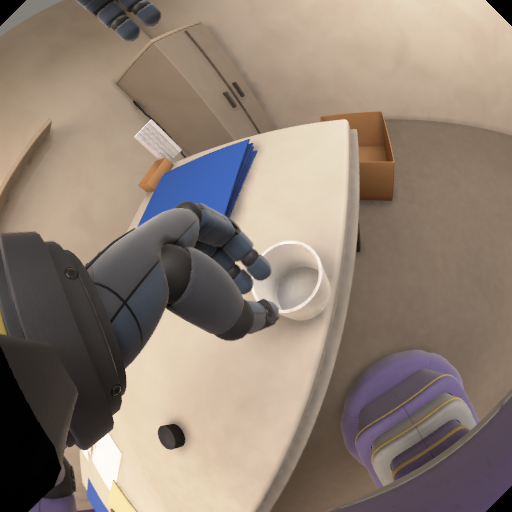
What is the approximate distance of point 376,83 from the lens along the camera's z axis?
1.037 meters

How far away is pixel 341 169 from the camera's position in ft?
1.317

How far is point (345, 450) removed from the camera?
24.53 inches

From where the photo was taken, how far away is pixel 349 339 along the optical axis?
0.887 m

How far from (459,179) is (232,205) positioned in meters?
1.497

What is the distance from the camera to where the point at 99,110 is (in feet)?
2.835

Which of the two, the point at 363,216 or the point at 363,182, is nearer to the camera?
the point at 363,182

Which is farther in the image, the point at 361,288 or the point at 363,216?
the point at 363,216

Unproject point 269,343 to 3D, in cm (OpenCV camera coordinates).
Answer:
(2.3, 14.7, 32.6)

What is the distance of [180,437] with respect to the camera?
0.972 feet

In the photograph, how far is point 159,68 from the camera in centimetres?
79.8

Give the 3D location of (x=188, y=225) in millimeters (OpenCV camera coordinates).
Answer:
(-31, -14, 91)

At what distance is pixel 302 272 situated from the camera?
0.346 meters

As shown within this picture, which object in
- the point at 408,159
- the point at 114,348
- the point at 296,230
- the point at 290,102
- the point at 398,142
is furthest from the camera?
the point at 290,102

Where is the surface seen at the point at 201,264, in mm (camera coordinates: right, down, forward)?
(-20, 3, 74)

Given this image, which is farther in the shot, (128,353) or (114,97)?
(114,97)

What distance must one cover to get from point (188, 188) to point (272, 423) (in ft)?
2.101

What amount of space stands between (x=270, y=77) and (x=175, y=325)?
6.322ft

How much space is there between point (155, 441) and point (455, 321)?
1.265 meters

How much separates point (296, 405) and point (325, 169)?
18.38 inches

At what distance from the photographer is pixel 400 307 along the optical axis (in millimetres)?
821

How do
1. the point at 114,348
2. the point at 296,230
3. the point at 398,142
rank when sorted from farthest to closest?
1. the point at 398,142
2. the point at 296,230
3. the point at 114,348

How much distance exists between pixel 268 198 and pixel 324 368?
1.222 ft
